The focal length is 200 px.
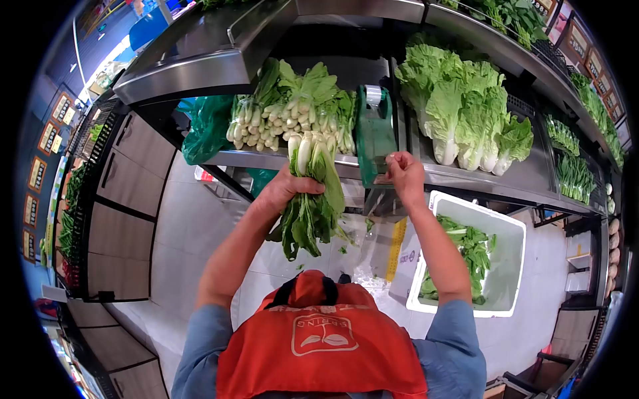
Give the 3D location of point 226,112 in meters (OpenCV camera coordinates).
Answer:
(-0.326, -0.284, 0.553)

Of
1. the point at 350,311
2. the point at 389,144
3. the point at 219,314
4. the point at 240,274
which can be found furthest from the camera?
the point at 389,144

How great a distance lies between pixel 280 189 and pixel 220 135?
1.204ft

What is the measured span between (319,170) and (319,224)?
0.10 metres

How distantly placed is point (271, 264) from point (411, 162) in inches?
46.32

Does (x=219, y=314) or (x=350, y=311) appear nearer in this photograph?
(x=219, y=314)

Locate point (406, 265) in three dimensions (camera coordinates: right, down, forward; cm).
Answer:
(31.0, 25.4, 73.5)

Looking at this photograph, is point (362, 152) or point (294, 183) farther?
point (362, 152)

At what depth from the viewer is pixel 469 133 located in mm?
473

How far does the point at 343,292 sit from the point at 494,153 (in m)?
0.67

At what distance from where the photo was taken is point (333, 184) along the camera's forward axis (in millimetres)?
336

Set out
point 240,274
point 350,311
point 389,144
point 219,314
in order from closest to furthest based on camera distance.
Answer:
point 219,314 < point 350,311 < point 240,274 < point 389,144

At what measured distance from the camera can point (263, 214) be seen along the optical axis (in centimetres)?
32.9

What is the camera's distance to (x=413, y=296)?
1.958ft

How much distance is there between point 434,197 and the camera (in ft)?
2.25

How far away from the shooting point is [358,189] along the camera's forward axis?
141.4cm

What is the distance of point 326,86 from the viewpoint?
19.80 inches

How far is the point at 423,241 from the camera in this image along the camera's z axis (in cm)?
36.1

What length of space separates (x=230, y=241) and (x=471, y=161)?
0.69 m

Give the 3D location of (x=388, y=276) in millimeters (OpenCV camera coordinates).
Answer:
(396, 494, 1227)

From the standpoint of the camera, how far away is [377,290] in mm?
1232

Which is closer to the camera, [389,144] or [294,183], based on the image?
[294,183]

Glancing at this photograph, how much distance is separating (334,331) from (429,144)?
0.60 metres
